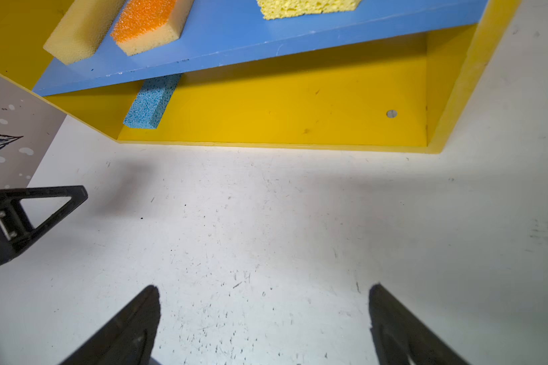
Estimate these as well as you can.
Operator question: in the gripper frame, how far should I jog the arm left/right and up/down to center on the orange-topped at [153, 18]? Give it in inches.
Left: 3.8 inches; up: 4.3 inches
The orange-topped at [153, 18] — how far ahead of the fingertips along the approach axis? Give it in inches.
Approximately 6.4 inches
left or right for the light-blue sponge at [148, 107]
Left
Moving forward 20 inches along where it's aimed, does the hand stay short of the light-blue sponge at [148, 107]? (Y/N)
N
